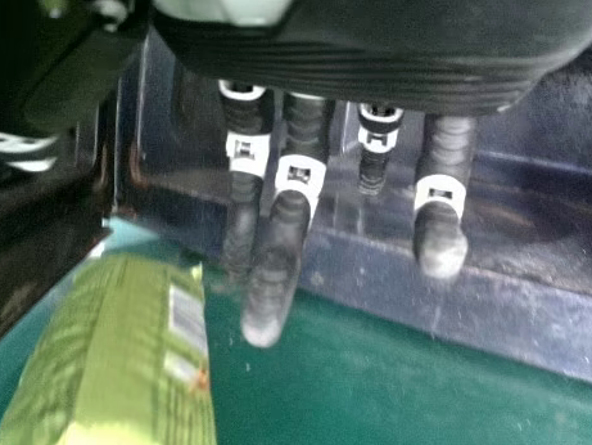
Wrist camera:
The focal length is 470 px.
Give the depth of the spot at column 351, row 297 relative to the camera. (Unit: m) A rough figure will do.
0.26
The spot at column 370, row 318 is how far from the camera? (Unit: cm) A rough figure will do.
26
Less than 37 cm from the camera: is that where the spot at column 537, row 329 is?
yep
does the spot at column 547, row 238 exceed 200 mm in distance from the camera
yep
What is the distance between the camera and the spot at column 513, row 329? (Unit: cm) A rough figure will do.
21
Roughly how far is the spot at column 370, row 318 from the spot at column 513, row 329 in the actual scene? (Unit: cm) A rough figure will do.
8
